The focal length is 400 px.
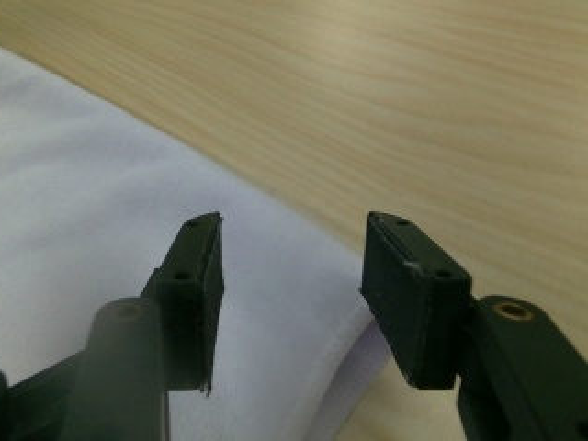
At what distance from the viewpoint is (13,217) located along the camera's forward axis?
0.210 metres

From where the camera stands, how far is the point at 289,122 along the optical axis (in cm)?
22.0

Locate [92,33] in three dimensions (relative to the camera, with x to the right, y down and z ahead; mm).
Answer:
(-159, -148, 301)

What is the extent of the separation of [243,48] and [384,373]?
8.36 inches

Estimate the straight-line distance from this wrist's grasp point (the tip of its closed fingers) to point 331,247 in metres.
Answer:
0.062

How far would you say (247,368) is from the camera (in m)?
0.151

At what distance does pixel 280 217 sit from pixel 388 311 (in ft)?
0.332

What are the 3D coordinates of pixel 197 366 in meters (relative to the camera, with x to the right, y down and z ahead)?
(-0.019, 0.028, 0.075)

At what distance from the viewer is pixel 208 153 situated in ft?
0.708

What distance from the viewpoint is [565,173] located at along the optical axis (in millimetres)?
180

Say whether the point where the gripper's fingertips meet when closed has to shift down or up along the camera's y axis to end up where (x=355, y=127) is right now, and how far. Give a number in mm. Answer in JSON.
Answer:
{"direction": "up", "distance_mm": 55}

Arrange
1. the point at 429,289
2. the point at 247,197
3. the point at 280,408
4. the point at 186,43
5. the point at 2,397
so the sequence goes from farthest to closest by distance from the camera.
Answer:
the point at 186,43 > the point at 247,197 > the point at 280,408 > the point at 429,289 > the point at 2,397

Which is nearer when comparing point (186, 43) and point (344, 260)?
point (344, 260)

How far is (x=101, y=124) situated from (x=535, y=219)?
23.3 cm

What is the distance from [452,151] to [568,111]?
0.184ft

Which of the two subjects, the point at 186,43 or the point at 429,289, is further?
the point at 186,43

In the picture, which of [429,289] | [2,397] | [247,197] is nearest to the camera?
[2,397]

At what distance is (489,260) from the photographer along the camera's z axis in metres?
0.165

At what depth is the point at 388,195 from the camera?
0.614ft

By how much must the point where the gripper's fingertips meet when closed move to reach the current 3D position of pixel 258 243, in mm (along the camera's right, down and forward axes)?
(-15, 4, 65)

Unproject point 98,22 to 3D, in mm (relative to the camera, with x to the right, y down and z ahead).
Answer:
(-158, -160, 308)

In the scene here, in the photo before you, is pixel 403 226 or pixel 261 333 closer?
pixel 403 226

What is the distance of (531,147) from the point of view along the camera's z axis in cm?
18.9

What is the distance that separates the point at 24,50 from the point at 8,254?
206 millimetres

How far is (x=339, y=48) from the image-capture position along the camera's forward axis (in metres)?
0.244

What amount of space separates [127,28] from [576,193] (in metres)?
0.305

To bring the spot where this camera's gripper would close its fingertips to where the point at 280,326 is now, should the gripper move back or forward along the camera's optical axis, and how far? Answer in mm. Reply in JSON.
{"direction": "forward", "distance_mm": 44}
